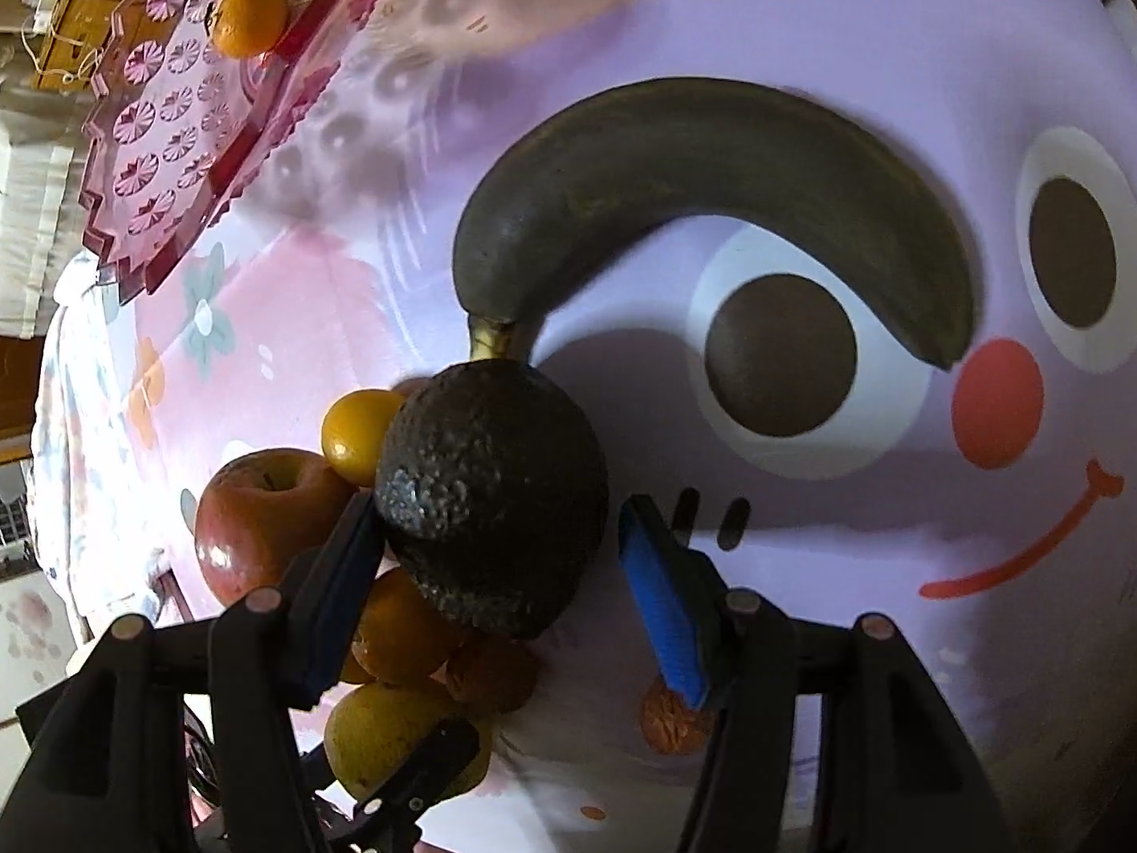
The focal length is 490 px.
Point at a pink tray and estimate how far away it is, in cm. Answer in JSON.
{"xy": [176, 104], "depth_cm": 19.7}
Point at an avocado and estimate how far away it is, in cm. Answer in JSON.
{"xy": [491, 497], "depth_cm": 9.5}
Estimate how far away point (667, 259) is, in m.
0.12
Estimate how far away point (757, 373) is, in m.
0.11
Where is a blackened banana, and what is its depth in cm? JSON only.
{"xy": [725, 184], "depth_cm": 8.5}
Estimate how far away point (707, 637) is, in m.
0.06
